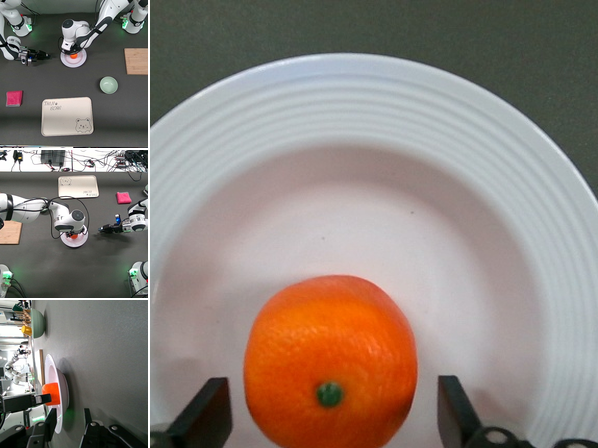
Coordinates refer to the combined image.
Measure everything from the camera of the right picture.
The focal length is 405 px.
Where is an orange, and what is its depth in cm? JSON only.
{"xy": [331, 366], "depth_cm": 12.8}
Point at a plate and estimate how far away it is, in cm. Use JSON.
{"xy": [336, 125], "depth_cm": 15.3}
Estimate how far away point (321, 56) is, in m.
0.147
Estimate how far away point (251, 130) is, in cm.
15.3
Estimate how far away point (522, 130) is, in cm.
14.7
